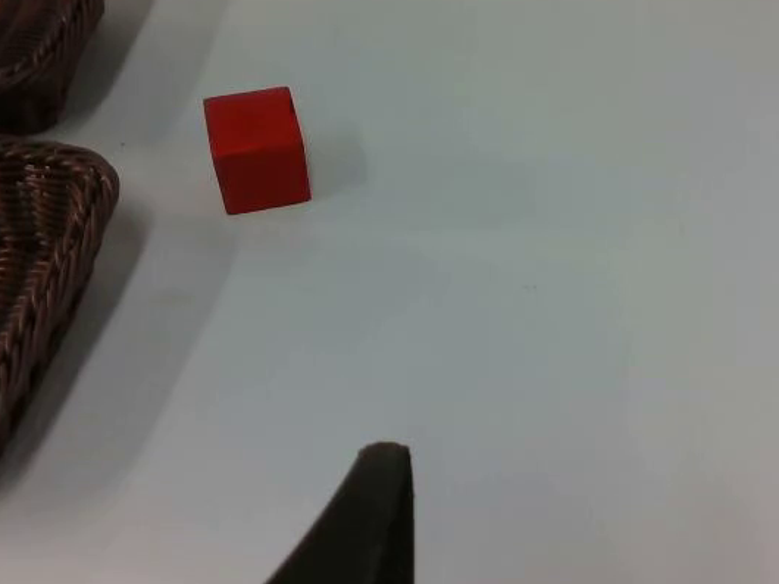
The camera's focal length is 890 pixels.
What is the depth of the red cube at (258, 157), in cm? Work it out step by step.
True size ≈ 6.7 cm
Edges: (247, 91), (267, 207)
Size in pixels = √((267 − 247)² + (207 − 91)²) = 118 px
Depth = focal length × true size / size in pixels = 890 × 6.7 / 118 = 50.5 cm
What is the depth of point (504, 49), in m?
0.620
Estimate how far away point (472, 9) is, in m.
0.649
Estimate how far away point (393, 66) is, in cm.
60.7
